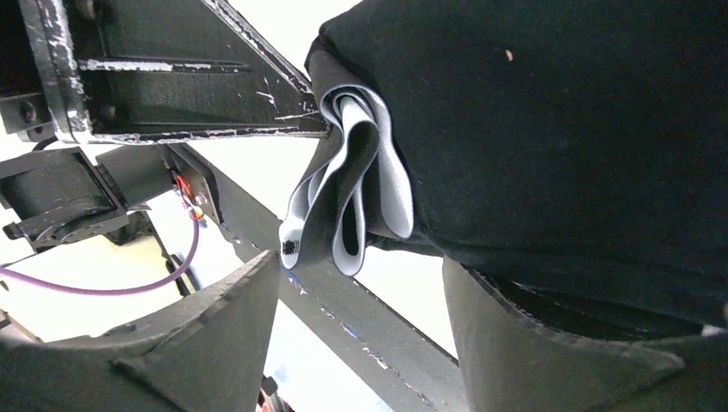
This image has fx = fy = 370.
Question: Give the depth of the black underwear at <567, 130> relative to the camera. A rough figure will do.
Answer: 0.09 meters or so.

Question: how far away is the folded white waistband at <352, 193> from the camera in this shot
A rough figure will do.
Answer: Estimated at 0.13 meters.

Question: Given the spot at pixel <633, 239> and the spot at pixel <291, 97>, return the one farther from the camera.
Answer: The spot at pixel <291, 97> is further away.

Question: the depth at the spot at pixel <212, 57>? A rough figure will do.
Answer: It's about 0.13 meters away.

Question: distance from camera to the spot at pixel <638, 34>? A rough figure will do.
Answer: 0.08 meters or so.

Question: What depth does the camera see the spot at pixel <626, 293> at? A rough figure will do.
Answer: The spot at pixel <626, 293> sits about 0.10 meters away.

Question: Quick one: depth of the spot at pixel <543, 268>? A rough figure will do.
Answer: The camera is 0.11 meters from the spot at pixel <543, 268>.

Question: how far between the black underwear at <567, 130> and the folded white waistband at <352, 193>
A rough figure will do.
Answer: Roughly 0.07 meters.

